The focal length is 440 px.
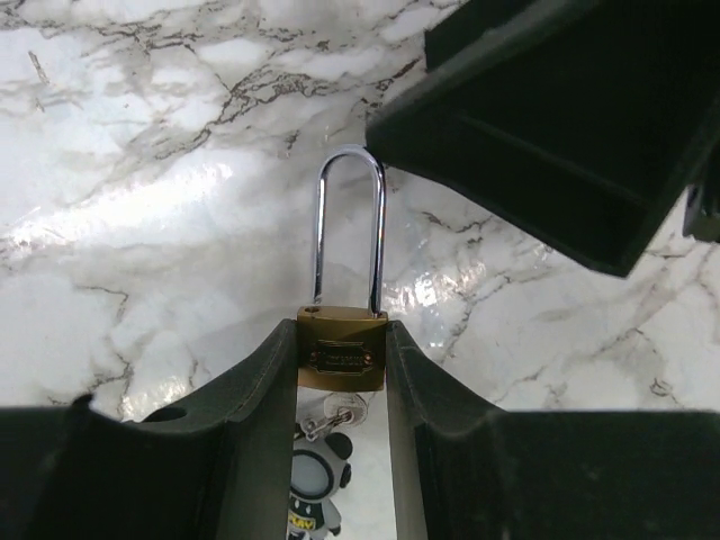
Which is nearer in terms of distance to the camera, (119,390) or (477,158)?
(477,158)

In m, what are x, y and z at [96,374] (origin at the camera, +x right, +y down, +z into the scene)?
(-0.099, 0.037, 0.162)

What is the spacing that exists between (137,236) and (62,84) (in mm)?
55

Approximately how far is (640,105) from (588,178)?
1.7 cm

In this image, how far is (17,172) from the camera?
0.480 feet

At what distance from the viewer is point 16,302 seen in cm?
15.2

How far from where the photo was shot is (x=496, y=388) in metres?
0.202

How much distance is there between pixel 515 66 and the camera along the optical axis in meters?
0.093

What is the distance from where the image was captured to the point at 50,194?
0.149m

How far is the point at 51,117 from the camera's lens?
146 millimetres

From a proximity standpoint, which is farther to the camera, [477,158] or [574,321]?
[574,321]

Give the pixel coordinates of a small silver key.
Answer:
(350,404)

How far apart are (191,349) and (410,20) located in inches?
5.93

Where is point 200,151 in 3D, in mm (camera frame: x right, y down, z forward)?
(-58, -45, 158)

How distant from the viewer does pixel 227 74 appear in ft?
0.511

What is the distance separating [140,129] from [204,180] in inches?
1.05

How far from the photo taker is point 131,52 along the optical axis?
14.8 centimetres

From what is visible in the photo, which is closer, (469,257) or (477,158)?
(477,158)
